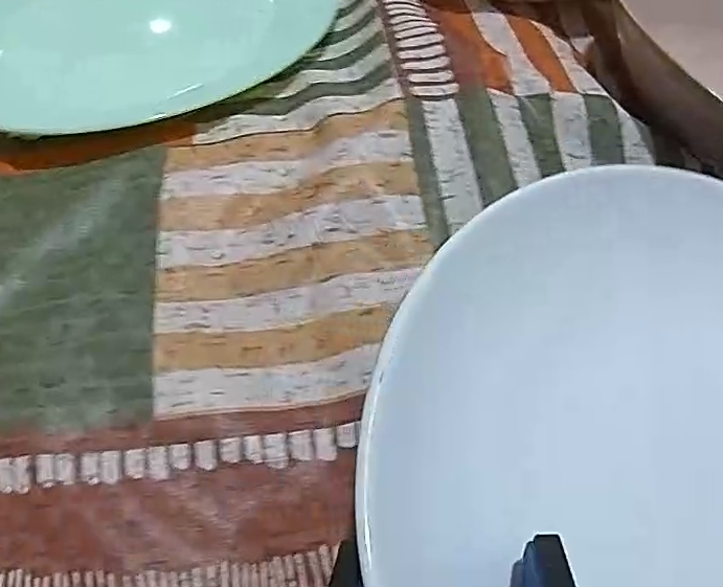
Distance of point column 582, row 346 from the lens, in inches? 5.4
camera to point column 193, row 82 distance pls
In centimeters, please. 23.3
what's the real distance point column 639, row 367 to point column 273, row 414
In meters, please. 0.091
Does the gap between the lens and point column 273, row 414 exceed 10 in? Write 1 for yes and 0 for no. 0
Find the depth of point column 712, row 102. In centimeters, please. 17.7
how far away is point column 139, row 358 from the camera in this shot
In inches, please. 6.6
